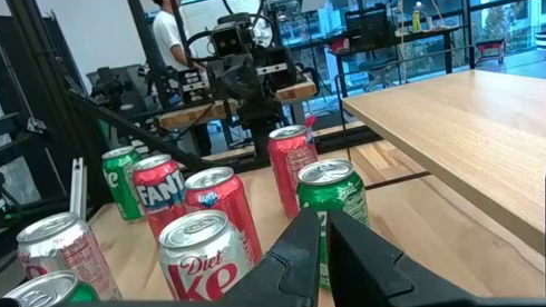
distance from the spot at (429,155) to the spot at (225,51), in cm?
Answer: 42.3
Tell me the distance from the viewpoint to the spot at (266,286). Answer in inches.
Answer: 2.4
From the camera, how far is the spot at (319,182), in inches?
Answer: 12.2
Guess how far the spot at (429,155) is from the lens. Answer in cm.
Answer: 24.2
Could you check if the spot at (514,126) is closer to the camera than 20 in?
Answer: yes
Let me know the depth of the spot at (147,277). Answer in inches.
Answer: 17.7
